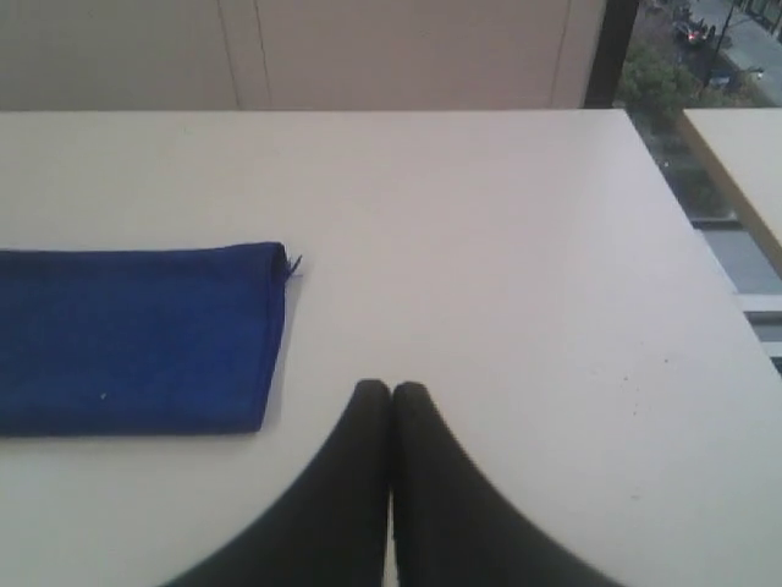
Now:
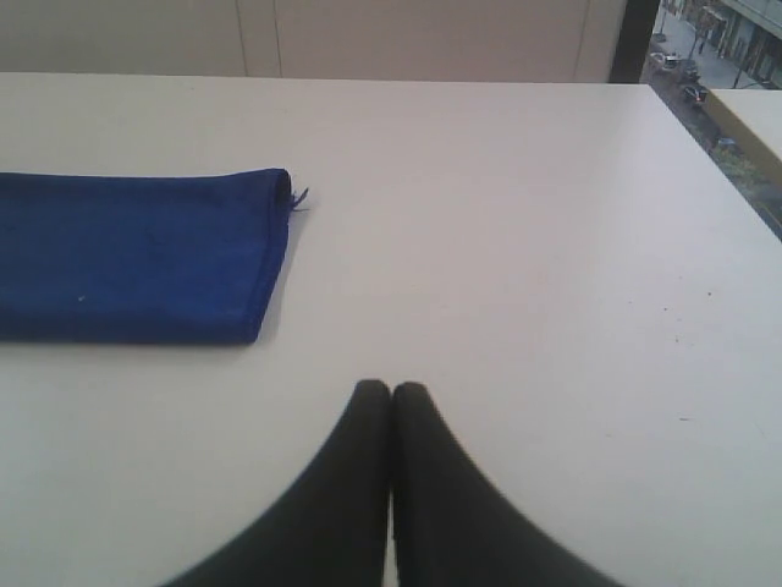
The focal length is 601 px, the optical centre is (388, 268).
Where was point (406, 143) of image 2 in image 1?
[391, 190]
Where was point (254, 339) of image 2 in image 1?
[260, 426]
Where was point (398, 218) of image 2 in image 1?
[387, 280]
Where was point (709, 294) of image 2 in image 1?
[670, 355]
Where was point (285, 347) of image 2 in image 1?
[289, 432]
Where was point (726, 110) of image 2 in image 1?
[698, 133]
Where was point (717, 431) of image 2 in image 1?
[671, 503]
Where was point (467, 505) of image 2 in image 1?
on the gripper
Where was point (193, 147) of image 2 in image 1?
[188, 204]
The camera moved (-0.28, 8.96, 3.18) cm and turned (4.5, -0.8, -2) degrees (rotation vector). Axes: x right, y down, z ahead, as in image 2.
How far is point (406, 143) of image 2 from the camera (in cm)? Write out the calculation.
In image 1: (391, 190)
Lens distortion: small
Without the rotation = (391, 190) rotated by (-4.5, 0.8, 2) degrees = (401, 238)
Disparity in y = 238 - 143 = 95 px
Pixels from centre = 238 - 268 = -30 px
Depth = (focal length * move down - pixels from centre * move ahead) / disparity = (601 * 8.96 - (-30) * 3.18) / 95 = (5384.96 - (-95.4)) / 95 = 5480.36 / 95 = 57.7 cm
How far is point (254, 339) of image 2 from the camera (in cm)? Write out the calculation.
In image 1: (260, 426)
Lens distortion: small
Without the rotation = (260, 426) rotated by (-4.5, 0.8, 2) degrees = (259, 473)
Disparity in y = 473 - 339 = 134 px
Pixels from centre = 473 - 268 = 205 px
Depth = (focal length * move down - pixels from centre * move ahead) / disparity = (601 * 8.96 - 205 * 3.18) / 134 = (5384.96 - 651.9) / 134 = 4733.06 / 134 = 35.3 cm
